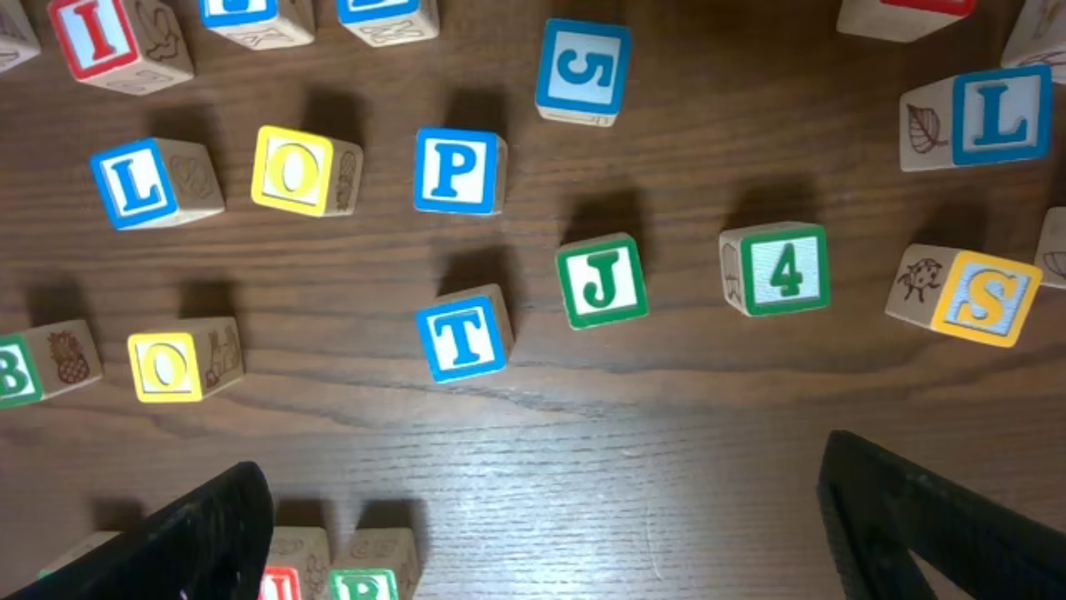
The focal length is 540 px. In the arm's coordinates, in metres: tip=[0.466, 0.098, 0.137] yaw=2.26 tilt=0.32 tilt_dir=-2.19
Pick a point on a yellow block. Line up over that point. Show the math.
Yellow block: pixel (993, 284)
Where the gripper would land: (558, 339)
Error right in the picture ≈ 0.153 m
Error up in the picture ≈ 0.028 m
Picture right, in the arm's axes = (cos(yaw), sin(yaw)) = (cos(2.26), sin(2.26)) = (-0.636, 0.772)
Picture up, in the arm's axes = (-sin(yaw), cos(yaw)) = (-0.772, -0.636)
Move = error right * picture right + error up * picture up = 0.153 * (-0.636, 0.772) + 0.028 * (-0.772, -0.636) = (-0.119, 0.100) m
Target = tip + move = (0.466, 0.098) + (-0.119, 0.100) = (0.347, 0.198) m
Distance to move = sqrt((-0.119)^2 + 0.100^2) = 0.155 m
Lined up to begin with (within 0.02 m)? 0.155 >= 0.02, so no
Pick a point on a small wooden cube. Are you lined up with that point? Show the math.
Small wooden cube: pixel (187, 360)
Where the gripper would land: (558, 339)
Error right in the picture ≈ -0.152 m
Error up in the picture ≈ -0.007 m
Picture right, in the arm's axes = (cos(yaw), sin(yaw)) = (cos(2.26), sin(2.26)) = (-0.636, 0.772)
Picture up, in the arm's axes = (-sin(yaw), cos(yaw)) = (-0.772, -0.636)
Move = error right * picture right + error up * picture up = -0.152 * (-0.636, 0.772) + (-0.007) * (-0.772, -0.636) = (0.102, -0.113) m
Target = tip + move = (0.466, 0.098) + (0.102, -0.113) = (0.568, -0.015) m
Distance to move = sqrt(0.102^2 + (-0.113)^2) = 0.152 m
Lined up (within 0.02 m)? 0.152 >= 0.02, so no
